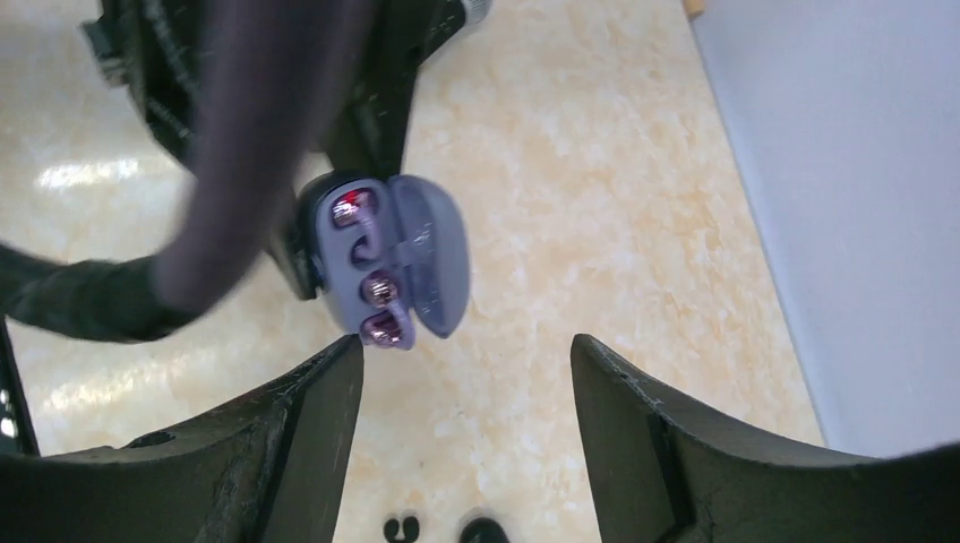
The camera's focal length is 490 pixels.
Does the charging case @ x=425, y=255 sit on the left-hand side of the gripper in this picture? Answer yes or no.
yes

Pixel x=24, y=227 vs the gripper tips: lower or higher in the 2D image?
higher

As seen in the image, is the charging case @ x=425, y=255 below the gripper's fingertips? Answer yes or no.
no

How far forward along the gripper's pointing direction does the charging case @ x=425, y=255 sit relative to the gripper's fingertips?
3.0 centimetres

